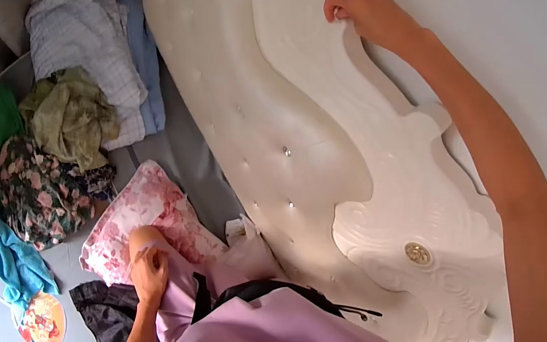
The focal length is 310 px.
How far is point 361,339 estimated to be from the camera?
0.780 ft

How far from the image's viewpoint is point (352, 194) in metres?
0.571

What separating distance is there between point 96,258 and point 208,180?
1.330ft

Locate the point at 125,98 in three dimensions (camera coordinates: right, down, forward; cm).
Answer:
(-37.7, -18.4, 70.6)

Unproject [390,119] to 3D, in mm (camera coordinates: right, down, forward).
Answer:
(166, -75, 419)

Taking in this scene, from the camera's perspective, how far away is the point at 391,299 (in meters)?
0.637

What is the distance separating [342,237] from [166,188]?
479 millimetres

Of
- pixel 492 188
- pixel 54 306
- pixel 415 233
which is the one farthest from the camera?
pixel 54 306

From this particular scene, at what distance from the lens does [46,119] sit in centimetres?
63.5

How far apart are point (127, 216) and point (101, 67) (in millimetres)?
391

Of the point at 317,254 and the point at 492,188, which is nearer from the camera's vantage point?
the point at 492,188

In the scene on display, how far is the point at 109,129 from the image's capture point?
2.508ft

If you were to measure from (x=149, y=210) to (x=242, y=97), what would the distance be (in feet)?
1.260

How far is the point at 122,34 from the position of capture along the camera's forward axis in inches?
28.24

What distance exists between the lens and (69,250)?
29.36 inches

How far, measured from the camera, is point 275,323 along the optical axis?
0.312 meters

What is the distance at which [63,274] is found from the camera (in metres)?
0.737

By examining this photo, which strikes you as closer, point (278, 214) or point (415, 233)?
point (415, 233)

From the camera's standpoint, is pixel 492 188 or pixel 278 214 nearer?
pixel 492 188

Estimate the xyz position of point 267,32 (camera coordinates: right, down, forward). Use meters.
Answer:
(-0.016, -0.243, 0.512)

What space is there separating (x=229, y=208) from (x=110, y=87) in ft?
1.605

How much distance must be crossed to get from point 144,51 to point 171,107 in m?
0.191

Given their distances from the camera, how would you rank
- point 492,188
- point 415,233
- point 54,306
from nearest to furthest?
point 492,188
point 415,233
point 54,306
